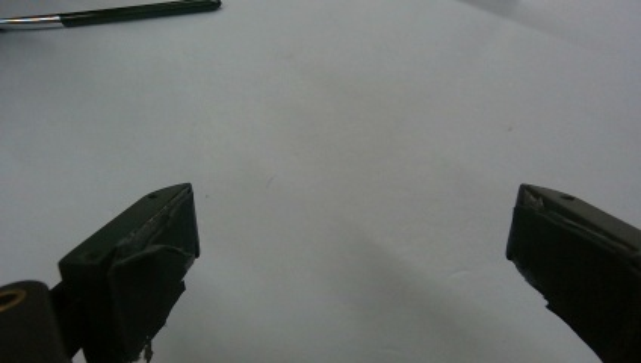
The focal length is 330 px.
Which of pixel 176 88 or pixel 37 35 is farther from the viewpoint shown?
pixel 37 35

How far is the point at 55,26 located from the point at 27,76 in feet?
0.136

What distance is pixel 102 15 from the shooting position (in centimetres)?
21.4

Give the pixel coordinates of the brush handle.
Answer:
(136, 11)

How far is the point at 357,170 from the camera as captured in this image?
165 millimetres

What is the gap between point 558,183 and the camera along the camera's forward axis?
15.9cm

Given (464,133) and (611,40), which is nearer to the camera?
(464,133)

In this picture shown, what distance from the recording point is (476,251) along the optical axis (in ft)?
0.482

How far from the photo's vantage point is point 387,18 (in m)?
0.208

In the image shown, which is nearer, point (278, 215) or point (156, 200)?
point (156, 200)

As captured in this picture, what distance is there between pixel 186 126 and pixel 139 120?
0.091ft

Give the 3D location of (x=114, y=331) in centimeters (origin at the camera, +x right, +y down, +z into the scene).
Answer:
(-3.8, 2.8, 6.0)

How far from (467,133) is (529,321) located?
0.299 feet

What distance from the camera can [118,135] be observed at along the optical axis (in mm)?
178

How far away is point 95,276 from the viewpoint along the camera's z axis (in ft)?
0.187

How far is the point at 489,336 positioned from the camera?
0.133m

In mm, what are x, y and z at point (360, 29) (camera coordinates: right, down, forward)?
(25, -95, 205)
